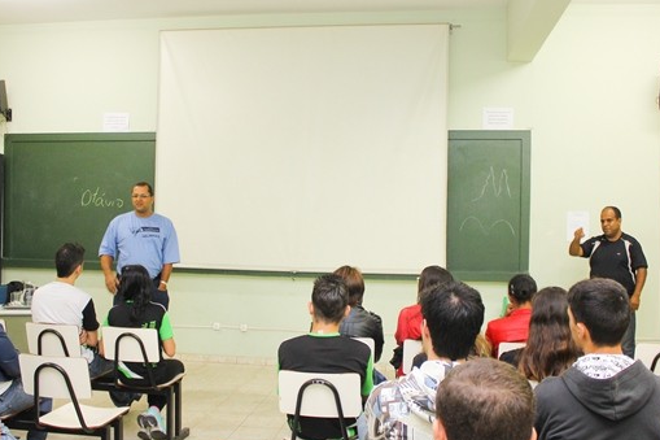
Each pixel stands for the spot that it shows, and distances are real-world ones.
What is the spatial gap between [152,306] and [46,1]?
12.3 feet

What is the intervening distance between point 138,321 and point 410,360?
5.38 ft

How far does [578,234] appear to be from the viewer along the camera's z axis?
5346 mm

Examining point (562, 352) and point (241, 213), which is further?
point (241, 213)

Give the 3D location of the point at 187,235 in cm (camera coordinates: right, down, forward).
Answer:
(-141, 15, 599)

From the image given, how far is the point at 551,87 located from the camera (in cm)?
563

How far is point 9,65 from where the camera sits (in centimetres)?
644

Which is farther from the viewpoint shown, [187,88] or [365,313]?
[187,88]

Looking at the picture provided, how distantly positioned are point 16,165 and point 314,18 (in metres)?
3.48

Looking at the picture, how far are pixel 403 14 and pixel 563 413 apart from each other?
4709 mm

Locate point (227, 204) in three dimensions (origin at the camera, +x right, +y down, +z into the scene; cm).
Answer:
(-100, -15, 592)

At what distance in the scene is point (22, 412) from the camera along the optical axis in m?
2.96

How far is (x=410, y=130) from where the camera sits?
565 centimetres

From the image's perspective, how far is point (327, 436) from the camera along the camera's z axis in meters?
2.71

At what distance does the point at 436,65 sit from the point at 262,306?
2831 mm

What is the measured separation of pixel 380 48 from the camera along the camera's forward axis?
5700 mm

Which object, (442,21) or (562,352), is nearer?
(562,352)

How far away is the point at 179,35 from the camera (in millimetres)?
6003

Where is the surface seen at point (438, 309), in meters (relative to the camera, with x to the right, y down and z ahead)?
(0.36, 0.29, 1.99)

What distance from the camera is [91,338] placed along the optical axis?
3.61 meters

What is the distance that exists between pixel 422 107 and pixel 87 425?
399 centimetres

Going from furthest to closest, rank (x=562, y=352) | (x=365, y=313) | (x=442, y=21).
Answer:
(x=442, y=21) → (x=365, y=313) → (x=562, y=352)

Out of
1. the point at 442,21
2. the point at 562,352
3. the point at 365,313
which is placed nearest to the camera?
the point at 562,352
